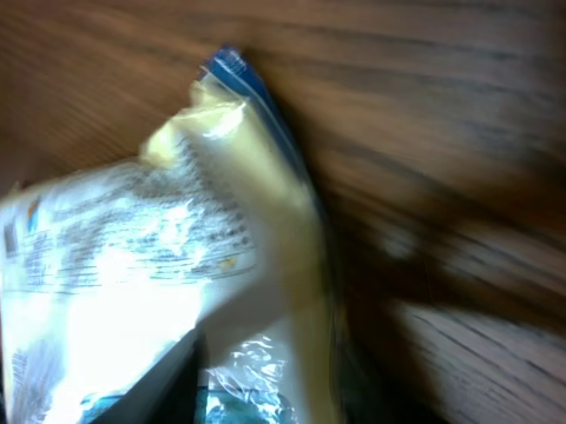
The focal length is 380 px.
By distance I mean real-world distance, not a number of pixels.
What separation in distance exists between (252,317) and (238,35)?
0.255 feet

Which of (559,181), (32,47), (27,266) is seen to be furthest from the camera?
(27,266)

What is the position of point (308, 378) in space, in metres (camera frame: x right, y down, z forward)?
(0.007, 0.048, 0.109)

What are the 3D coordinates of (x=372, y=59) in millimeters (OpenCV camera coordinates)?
(19, -33, 84)

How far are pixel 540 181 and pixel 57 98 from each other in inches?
6.83

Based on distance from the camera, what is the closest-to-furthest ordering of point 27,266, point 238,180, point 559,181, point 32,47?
point 559,181 → point 238,180 → point 32,47 → point 27,266

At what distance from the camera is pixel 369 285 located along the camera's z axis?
106 mm

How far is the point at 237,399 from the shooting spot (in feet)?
0.370

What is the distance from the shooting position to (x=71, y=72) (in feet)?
0.480

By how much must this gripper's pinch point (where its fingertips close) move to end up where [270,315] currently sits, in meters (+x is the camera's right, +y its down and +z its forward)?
(0.000, -0.005, 0.015)

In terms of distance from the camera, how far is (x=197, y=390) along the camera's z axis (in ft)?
0.272

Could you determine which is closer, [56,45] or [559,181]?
[559,181]

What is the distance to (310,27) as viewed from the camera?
8.8 centimetres

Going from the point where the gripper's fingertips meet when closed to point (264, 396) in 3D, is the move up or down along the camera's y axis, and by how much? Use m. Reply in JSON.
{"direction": "down", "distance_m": 0.019}

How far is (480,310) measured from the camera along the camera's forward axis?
0.091m

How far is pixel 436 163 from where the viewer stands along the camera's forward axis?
0.084 m

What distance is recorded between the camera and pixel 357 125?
0.091 meters

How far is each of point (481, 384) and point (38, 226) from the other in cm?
18.1

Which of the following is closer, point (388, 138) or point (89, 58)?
point (388, 138)

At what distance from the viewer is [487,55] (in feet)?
0.236

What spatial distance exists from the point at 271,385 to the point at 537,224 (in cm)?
7.9

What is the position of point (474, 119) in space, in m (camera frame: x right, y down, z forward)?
(0.038, -0.018, 0.077)

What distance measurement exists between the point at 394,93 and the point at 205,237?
65 millimetres

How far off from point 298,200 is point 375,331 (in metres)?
0.043

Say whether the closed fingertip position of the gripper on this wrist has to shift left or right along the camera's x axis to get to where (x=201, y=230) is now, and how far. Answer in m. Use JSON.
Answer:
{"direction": "left", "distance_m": 0.021}

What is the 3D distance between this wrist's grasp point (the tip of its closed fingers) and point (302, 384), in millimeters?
22
